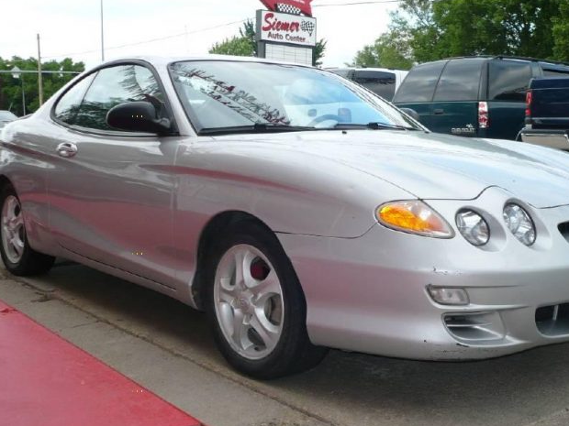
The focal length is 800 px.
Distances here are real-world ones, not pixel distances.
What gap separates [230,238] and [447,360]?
3.60 feet

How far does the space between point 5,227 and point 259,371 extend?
300cm

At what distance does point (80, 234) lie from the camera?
15.1 ft

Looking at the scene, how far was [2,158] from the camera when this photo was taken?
5609mm

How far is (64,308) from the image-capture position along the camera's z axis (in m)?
4.86

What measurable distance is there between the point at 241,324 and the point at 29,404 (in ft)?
3.00

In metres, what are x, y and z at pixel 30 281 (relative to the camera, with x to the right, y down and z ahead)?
(-1.74, 0.47, 5.56)

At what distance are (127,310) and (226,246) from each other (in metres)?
1.51

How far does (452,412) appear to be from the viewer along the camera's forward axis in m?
3.13

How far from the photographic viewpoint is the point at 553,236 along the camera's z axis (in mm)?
3054

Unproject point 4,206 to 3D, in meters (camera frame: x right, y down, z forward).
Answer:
(-1.97, -0.05, 5.71)

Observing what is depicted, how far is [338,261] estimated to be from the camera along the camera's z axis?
3031 millimetres

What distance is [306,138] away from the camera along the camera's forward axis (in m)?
3.70

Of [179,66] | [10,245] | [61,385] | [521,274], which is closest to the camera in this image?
[521,274]

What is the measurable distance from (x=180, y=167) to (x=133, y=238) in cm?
55

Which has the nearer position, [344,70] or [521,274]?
[521,274]

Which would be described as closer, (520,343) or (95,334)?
(520,343)

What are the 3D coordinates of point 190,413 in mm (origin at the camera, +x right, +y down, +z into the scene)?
(-368, 788, 3163)

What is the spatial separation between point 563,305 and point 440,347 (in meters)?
0.56

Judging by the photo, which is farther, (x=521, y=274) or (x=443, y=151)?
(x=443, y=151)

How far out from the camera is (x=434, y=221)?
2.92m

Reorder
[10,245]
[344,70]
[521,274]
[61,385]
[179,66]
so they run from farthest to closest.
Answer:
1. [344,70]
2. [10,245]
3. [179,66]
4. [61,385]
5. [521,274]

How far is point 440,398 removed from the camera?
10.8 feet
